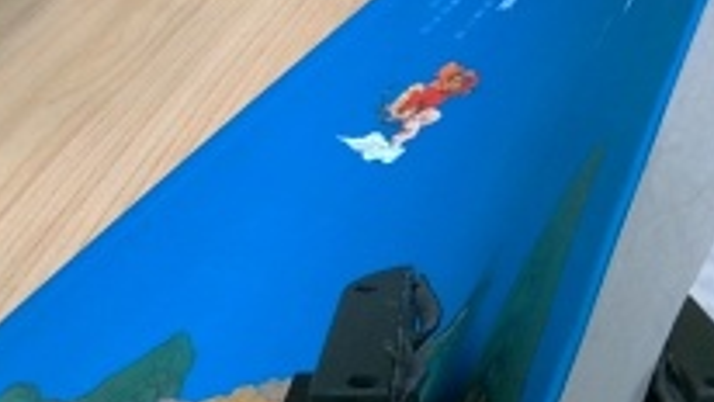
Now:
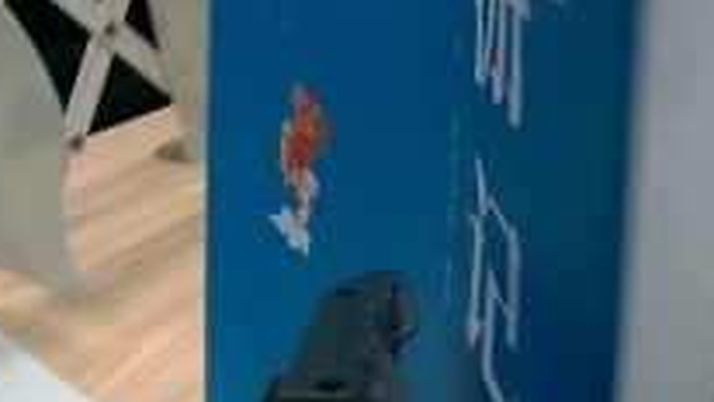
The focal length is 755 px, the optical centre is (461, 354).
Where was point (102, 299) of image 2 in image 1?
out of view
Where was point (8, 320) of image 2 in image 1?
out of view
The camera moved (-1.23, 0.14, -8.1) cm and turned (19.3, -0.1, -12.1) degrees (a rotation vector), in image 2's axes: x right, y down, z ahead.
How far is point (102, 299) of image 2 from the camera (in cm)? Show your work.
Same point in image 1: out of view, so can't triangulate
Depth by eye ≈ 36.2 cm
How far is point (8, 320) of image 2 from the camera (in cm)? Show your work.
Same point in image 1: out of view, so can't triangulate
Depth by eye ≈ 34.9 cm
